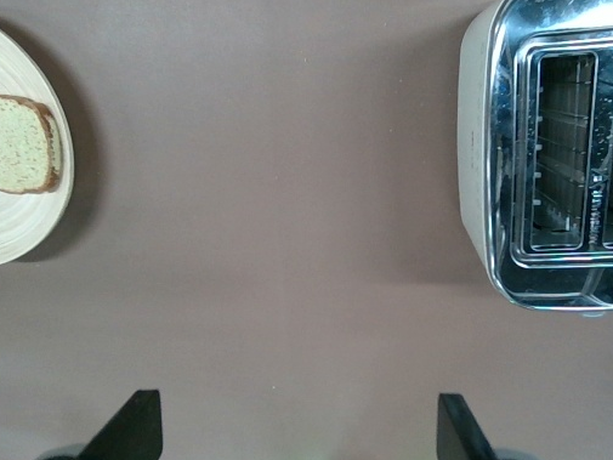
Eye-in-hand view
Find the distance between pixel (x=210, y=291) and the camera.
61.3 cm
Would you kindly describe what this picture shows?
Seen from above, a plate of sliced bread sits at the left edge and a shiny metal-topped toaster at the right, with the tips of a dark gripper below.
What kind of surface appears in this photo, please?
It is a plain, smooth, greyish-brown surface.
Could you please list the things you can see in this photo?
There is a toaster, a plate with sliced bread, and two dark gripper fingers at the bottom edge.
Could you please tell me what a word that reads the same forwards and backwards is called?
It is called a palindrome.
